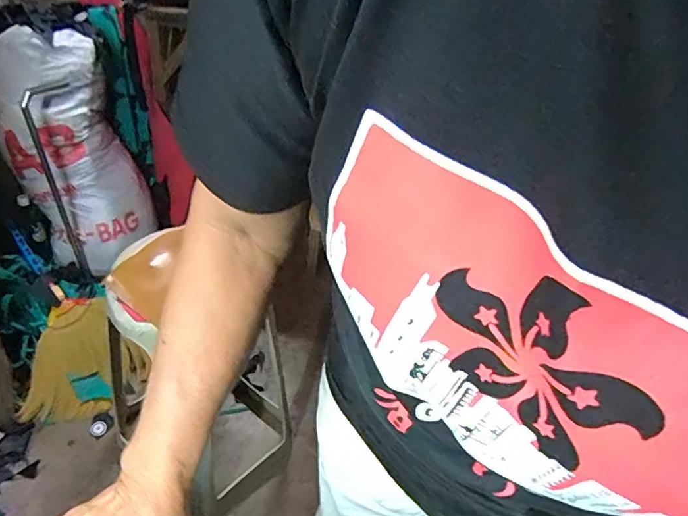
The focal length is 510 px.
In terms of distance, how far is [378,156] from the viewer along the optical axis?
0.219 m

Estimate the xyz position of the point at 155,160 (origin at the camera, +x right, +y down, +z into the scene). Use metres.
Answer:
(-0.624, -0.315, 1.641)

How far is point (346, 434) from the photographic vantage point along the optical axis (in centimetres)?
51.5

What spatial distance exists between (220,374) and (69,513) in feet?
0.522

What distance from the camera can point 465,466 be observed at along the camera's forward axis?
0.970 feet

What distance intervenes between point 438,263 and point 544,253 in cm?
4.1

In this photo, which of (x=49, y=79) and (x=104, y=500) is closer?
(x=104, y=500)

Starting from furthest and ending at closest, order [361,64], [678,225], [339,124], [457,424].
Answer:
1. [457,424]
2. [339,124]
3. [361,64]
4. [678,225]

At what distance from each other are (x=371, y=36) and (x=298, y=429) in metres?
1.223

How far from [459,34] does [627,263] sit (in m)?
0.090

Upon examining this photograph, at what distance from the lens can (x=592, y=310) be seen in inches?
7.25

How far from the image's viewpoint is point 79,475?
1.060 metres

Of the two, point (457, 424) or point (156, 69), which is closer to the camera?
point (457, 424)

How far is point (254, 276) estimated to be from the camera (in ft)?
1.220

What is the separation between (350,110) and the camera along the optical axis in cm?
21.6

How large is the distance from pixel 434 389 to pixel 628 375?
0.084 meters

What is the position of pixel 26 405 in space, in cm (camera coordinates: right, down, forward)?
(-81.7, 37.8, 115.4)

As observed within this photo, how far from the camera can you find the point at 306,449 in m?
1.195

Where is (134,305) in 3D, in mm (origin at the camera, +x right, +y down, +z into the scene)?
(-337, 76, 772)

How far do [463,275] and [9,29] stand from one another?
1.412 meters

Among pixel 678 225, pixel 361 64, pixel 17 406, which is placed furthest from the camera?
pixel 17 406

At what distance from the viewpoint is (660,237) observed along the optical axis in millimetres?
172

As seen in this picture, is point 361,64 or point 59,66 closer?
point 361,64
